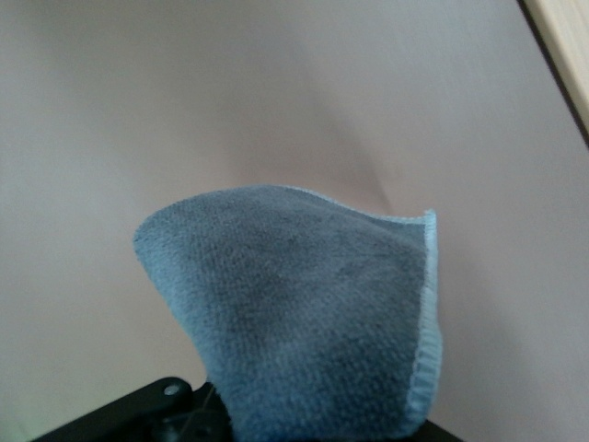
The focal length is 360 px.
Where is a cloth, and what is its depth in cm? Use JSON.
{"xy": [304, 321], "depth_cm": 12.4}
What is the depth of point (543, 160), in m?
0.209
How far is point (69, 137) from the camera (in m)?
0.338
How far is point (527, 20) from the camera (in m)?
0.200
